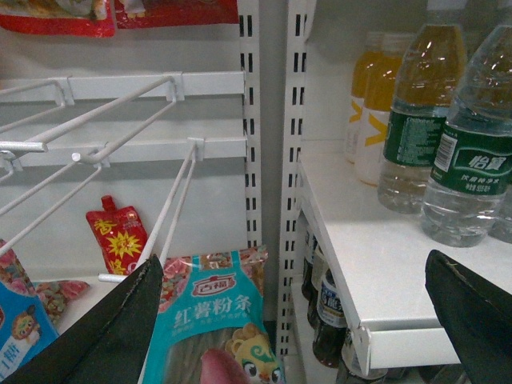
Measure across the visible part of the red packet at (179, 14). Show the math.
Real size: about 14.8 cm
Edge pixels: (116, 14), (238, 14)
Size in pixels = 238 - 116 = 122 px
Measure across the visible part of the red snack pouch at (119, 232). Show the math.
Real size: about 8.1 cm
Edge pixels: (98, 242), (141, 224)
Size in pixels = sqrt((141 - 98)^2 + (242 - 224)^2) = 47 px
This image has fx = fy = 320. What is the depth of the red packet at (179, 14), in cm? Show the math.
Depth = focal length * real size / size in pixels = 320 * 14.8 / 122 = 38.8 cm
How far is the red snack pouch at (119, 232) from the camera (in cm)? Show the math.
Depth = focal length * real size / size in pixels = 320 * 8.1 / 47 = 55.1 cm
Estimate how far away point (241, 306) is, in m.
0.491
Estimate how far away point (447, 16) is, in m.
0.292
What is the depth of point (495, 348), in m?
0.076
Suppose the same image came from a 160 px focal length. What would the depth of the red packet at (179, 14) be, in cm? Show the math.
Depth = focal length * real size / size in pixels = 160 * 14.8 / 122 = 19.4 cm
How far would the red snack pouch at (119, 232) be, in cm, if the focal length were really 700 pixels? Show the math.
Depth = focal length * real size / size in pixels = 700 * 8.1 / 47 = 120.6 cm
